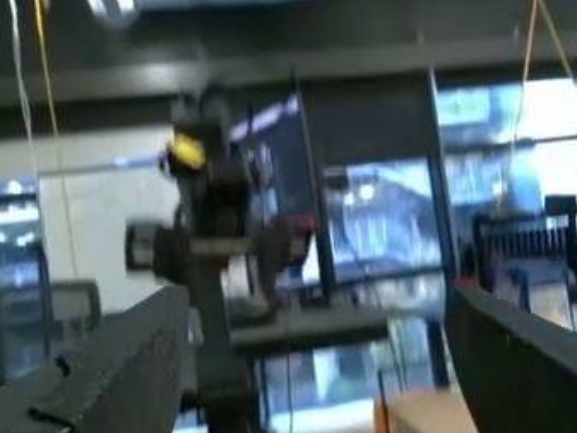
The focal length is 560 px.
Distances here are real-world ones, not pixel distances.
The straight-line distance between the spot at pixel (45, 59) and the spot at pixel (117, 182) is 0.97 meters.
The spot at pixel (214, 60) and the spot at pixel (130, 9) sit about 0.63 meters from each other.
The camera's distance to the spot at pixel (117, 182) comes out to 3.70 meters.
The camera is separated from the spot at pixel (43, 79) by 3.66 meters.
The z-distance from the camera to the spot at pixel (130, 9) is 3.53 meters.
The distance from the spot at pixel (327, 146) to the spot at pixel (43, 79) is 1.97 meters.
The range from the camera to the spot at pixel (45, 59) is 3.68 meters.
